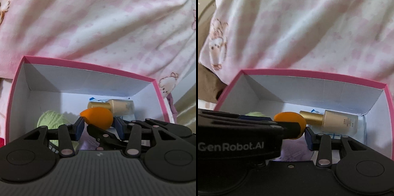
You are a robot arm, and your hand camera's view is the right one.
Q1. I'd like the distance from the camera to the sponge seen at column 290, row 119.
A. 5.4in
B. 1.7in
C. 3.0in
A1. A.

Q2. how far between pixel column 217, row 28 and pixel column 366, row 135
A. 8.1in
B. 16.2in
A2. B.

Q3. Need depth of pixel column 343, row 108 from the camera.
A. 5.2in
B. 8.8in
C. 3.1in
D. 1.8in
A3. B.

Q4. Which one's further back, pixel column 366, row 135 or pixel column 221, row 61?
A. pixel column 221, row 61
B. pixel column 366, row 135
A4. A.

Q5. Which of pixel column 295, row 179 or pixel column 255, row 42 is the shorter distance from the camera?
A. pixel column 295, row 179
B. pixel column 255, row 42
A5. A.

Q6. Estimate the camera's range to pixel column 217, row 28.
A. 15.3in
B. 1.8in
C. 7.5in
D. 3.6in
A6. C.

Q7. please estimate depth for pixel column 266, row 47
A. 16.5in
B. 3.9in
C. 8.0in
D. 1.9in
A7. C.

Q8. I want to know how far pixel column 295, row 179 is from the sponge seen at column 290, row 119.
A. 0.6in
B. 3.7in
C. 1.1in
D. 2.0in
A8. B.

